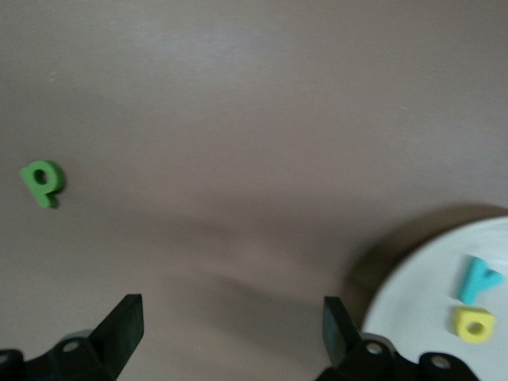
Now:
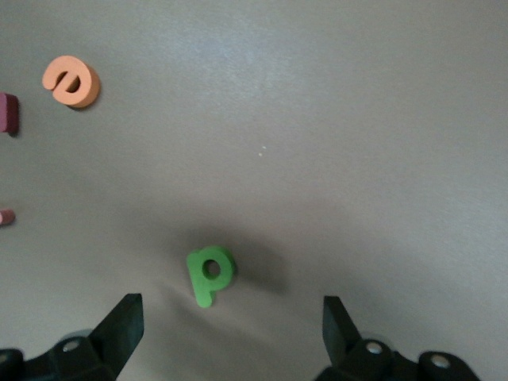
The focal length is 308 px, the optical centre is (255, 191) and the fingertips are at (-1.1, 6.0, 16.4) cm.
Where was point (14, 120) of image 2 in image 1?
out of view
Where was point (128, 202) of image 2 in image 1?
out of view
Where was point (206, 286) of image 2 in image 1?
[40, 190]
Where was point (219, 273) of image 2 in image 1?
[48, 178]
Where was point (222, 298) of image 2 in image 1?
[64, 201]
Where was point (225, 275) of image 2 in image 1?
[52, 178]
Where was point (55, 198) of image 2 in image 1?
out of view
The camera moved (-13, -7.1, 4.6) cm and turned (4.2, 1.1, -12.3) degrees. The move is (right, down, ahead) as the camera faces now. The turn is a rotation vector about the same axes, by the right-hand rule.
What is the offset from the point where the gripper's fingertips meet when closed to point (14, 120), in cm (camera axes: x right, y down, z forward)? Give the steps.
Same point in image 1: out of view, so can't triangulate
Depth by eye ≈ 17.3 cm
Right of the camera ≈ -13.7 cm
Down from the camera ≈ -4.1 cm
From the fingertips = (right, down, depth) - fingertips = (-13.7, -4.1, 17.3) - (-1.1, 6.0, 16.4) = (-12.6, -10.1, 0.9) cm
Between the fingers? no
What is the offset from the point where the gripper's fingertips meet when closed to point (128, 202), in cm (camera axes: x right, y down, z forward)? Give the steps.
Same point in image 1: out of view, so can't triangulate
Depth by eye ≈ 17.8 cm
Right of the camera = (x - centre x) × depth / focal length = (128 - 255) × 17.8 / 308 = -7.3 cm
Down from the camera = (y - centre y) × depth / focal length = (202 - 191) × 17.8 / 308 = 0.6 cm
From the fingertips = (right, down, depth) - fingertips = (-7.3, 0.6, 17.8) - (-1.1, 6.0, 16.4) = (-6.2, -5.4, 1.4) cm
Between the fingers? no
